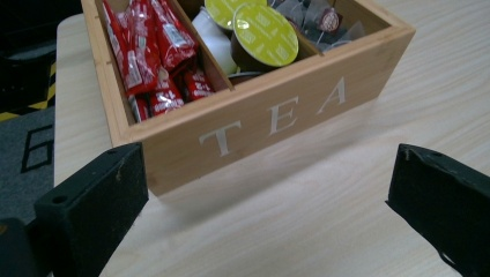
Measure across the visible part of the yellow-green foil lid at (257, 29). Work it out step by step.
Actual span ≈ 5.3 cm
Endpoints: (234, 14), (296, 55)
Apparent span = √((296 - 234)² + (55 - 14)²) = 74 px
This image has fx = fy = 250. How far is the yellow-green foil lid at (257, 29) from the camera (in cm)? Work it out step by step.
Distance = focal length · actual span / apparent span = 250 · 5.3 / 74 = 17.9 cm
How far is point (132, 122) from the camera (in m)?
0.169
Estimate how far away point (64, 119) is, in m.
0.252
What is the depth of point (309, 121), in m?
0.221
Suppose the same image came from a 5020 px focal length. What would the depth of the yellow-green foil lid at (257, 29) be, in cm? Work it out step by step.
Distance = focal length · actual span / apparent span = 5020 · 5.3 / 74 = 359.5 cm
